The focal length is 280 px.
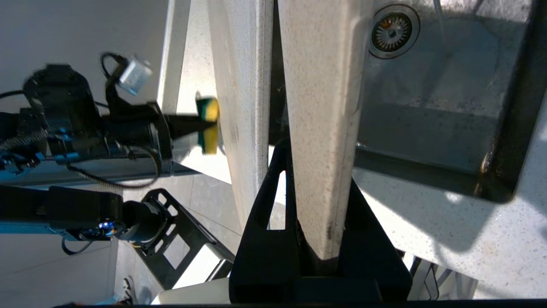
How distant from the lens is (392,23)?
58.3cm

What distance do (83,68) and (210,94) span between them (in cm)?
25.3

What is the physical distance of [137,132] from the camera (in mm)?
379

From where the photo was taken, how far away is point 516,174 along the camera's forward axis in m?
0.341

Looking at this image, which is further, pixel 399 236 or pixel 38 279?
pixel 38 279

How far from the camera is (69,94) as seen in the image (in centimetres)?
31.3

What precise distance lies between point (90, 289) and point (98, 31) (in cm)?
276.1

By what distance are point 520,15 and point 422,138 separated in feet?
0.838

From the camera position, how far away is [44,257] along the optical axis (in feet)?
7.007

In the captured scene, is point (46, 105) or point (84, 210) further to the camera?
point (84, 210)

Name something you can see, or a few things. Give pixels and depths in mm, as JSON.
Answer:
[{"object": "drain", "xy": [392, 31], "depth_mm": 584}, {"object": "sink", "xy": [427, 111], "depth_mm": 556}]

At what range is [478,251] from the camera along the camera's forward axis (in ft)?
1.121

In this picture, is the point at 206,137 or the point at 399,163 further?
the point at 399,163

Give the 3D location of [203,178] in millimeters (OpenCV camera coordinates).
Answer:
(-487, 167, 1922)

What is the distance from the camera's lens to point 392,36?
58.4cm

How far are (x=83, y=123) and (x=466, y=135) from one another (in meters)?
0.629

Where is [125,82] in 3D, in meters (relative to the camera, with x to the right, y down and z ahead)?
(-0.192, -0.094, 0.357)

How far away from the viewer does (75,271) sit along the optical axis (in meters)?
2.342
